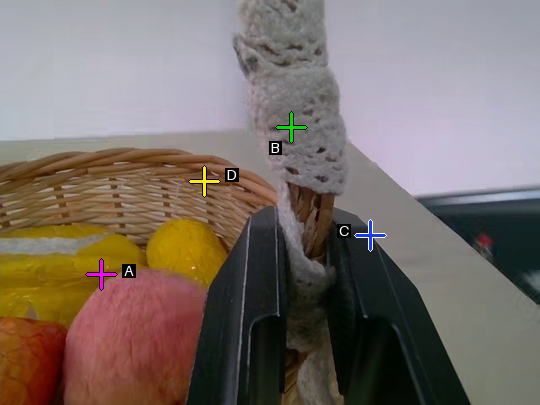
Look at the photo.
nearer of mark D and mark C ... mark C
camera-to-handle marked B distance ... 65mm
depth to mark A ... 174mm
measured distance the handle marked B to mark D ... 153mm
